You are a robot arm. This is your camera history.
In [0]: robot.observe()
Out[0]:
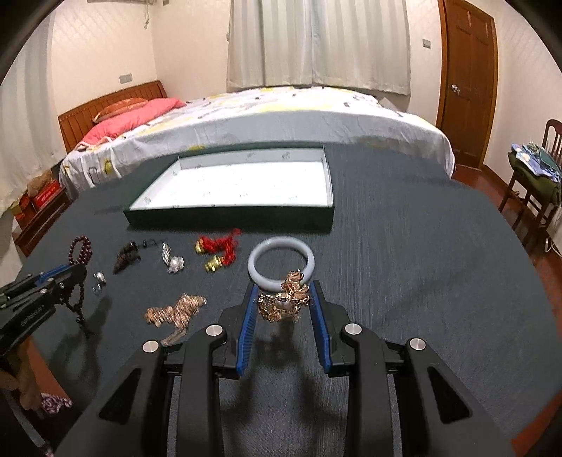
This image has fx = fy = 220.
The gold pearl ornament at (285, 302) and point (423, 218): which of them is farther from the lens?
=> point (423, 218)
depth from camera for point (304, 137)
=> 57.0 cm
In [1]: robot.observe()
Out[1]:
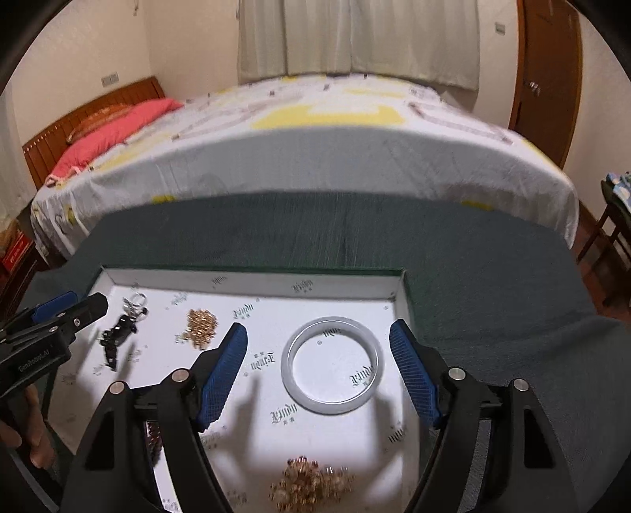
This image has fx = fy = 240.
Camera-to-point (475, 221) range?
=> 27.7 cm
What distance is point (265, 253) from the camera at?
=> 26.0 cm
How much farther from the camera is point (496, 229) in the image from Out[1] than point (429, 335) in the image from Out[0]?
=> 11.8 cm
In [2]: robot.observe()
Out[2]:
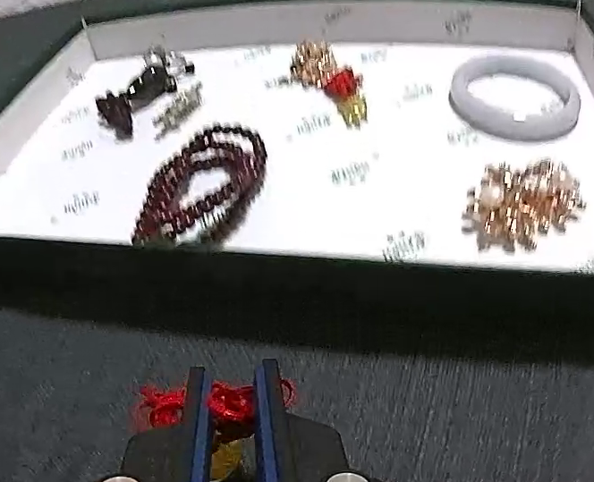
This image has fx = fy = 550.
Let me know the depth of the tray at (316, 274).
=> 16.1 cm
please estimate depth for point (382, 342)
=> 17.6 cm
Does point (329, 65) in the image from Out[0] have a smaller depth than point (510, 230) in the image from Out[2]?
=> no
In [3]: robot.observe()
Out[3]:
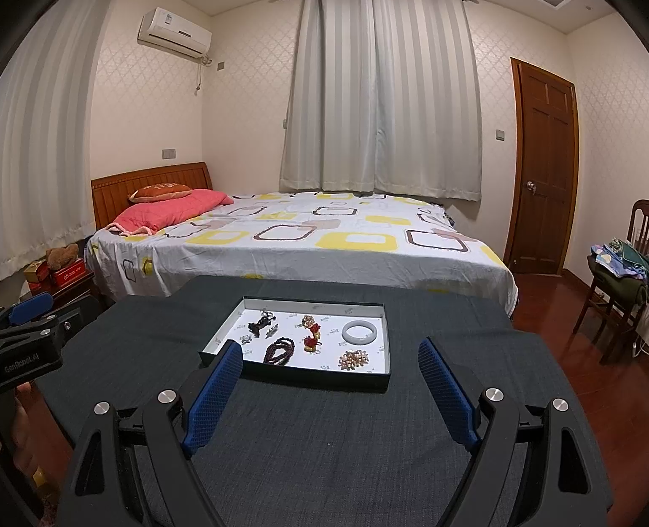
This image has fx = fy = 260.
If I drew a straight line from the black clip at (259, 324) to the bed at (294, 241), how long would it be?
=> 40.1 cm
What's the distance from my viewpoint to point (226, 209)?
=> 164.2 cm
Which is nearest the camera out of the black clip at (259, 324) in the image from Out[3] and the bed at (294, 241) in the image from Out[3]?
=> the black clip
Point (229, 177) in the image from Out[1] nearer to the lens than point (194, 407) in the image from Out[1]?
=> no
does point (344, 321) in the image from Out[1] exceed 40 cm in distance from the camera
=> no
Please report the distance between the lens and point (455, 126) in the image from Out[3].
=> 162.4 cm
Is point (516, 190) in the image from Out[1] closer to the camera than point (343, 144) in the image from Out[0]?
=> yes
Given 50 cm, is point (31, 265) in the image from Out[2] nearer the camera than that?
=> yes
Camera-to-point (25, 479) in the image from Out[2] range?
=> 15.2 cm
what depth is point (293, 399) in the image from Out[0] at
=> 12.6 cm
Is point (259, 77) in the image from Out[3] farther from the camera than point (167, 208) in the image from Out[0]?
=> yes
